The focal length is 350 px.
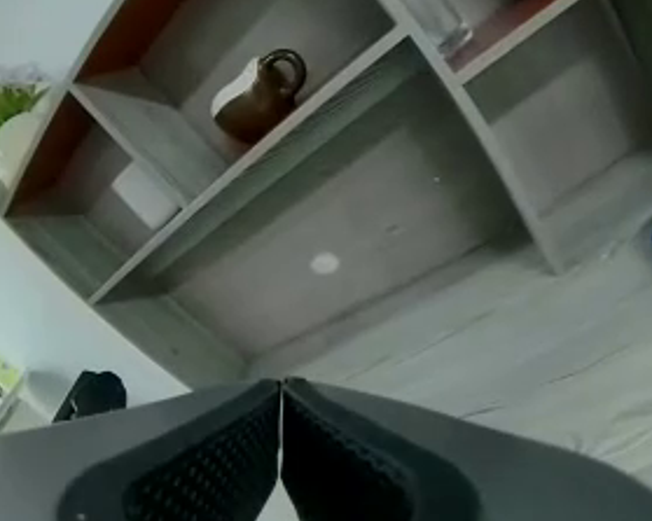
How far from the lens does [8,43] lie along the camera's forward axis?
407mm

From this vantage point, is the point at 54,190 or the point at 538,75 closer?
the point at 538,75

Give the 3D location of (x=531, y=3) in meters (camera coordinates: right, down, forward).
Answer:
(0.211, -0.244, 0.270)

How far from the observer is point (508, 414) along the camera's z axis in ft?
1.092

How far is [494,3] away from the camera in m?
0.336

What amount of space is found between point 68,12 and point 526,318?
773 mm

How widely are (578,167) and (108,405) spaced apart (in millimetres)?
669

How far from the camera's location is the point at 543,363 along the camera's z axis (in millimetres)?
343

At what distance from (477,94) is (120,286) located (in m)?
0.659

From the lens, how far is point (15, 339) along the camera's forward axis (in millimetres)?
1063

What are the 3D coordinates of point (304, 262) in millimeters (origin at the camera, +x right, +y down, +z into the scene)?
(-35, 4, 596)

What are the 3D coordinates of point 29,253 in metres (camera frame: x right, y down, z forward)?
(-0.808, 0.005, 0.779)

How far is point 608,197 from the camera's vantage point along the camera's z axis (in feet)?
1.327

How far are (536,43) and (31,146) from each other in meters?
0.673

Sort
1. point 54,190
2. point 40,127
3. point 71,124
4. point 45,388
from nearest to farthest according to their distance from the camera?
point 40,127 < point 71,124 < point 54,190 < point 45,388

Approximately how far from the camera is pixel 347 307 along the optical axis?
64.1 cm

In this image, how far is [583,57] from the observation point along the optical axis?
35.6 cm

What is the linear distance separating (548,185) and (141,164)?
0.543 metres

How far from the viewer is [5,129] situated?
382 millimetres

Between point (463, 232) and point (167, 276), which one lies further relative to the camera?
point (167, 276)

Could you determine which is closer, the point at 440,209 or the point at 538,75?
the point at 538,75

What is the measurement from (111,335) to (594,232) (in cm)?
110.4

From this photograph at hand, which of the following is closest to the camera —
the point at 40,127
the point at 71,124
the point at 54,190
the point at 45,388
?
the point at 40,127
